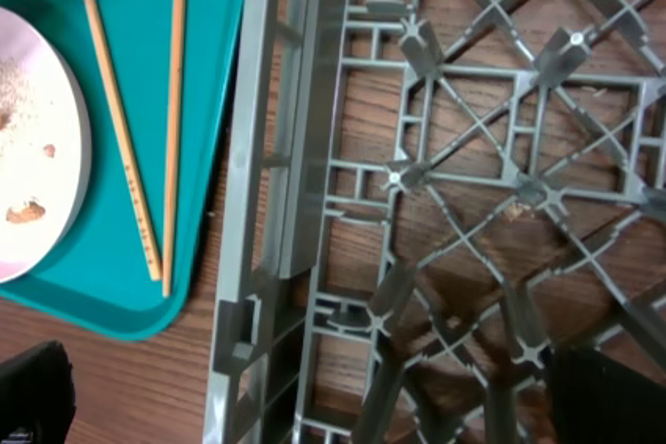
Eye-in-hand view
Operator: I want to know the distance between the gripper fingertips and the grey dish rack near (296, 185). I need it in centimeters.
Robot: Around 13.7 centimetres
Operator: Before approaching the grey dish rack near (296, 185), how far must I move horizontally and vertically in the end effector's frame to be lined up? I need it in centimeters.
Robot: 0.8 centimetres to the left; 2.4 centimetres down
